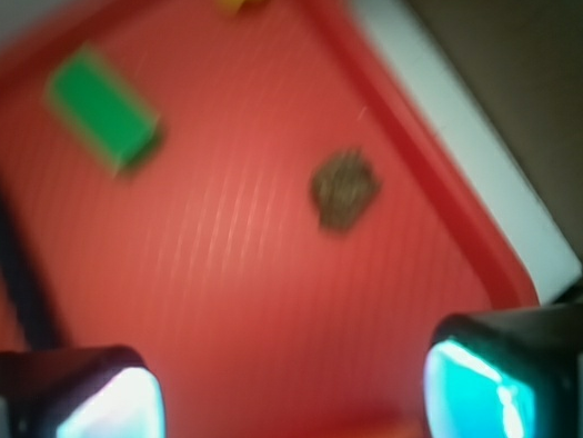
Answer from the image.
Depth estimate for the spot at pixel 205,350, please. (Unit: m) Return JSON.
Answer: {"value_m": 0.182}
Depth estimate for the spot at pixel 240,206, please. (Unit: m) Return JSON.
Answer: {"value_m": 0.196}
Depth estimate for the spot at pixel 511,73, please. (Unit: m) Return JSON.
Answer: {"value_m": 0.181}
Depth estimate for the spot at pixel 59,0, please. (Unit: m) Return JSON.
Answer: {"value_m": 0.202}
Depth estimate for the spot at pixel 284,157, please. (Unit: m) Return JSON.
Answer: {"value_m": 0.201}
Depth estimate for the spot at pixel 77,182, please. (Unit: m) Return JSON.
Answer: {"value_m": 0.194}
